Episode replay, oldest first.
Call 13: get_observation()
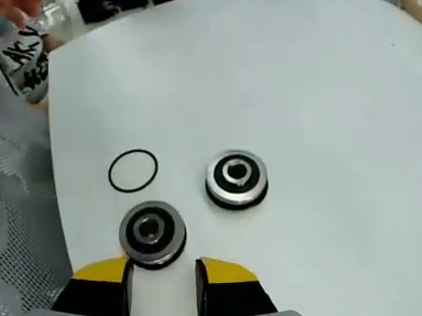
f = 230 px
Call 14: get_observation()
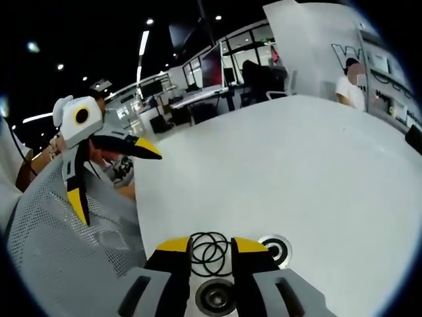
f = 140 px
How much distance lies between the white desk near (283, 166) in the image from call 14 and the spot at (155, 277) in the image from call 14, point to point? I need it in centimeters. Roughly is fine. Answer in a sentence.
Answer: It comes to 24 cm.
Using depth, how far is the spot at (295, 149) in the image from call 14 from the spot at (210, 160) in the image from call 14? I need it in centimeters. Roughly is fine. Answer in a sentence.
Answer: The distance is about 19 cm.
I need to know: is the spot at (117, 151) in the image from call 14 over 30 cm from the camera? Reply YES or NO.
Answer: NO
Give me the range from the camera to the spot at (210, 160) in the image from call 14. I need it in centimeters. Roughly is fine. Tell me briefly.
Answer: Looks like 30 cm.
